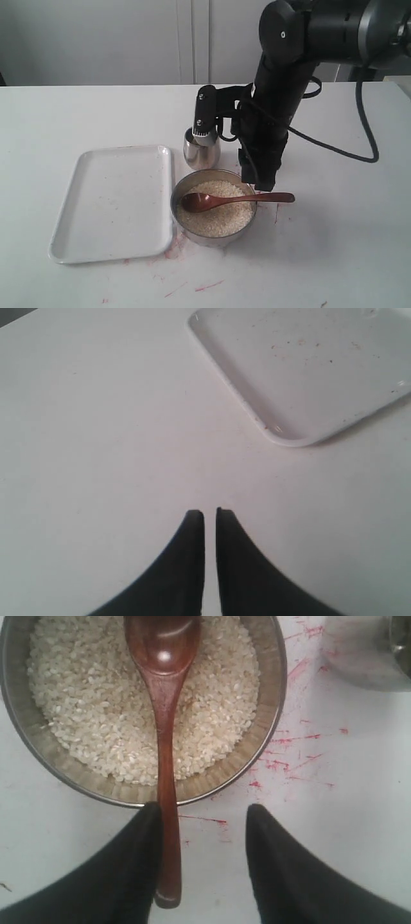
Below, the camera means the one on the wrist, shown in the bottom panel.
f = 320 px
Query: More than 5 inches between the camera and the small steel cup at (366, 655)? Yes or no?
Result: yes
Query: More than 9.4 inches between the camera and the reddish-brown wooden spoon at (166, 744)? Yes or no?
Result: no
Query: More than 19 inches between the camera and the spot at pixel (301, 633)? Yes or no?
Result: no
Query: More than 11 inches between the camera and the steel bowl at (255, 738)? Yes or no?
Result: no
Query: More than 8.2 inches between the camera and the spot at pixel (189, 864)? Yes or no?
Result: yes
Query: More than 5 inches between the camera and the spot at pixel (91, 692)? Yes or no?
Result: yes
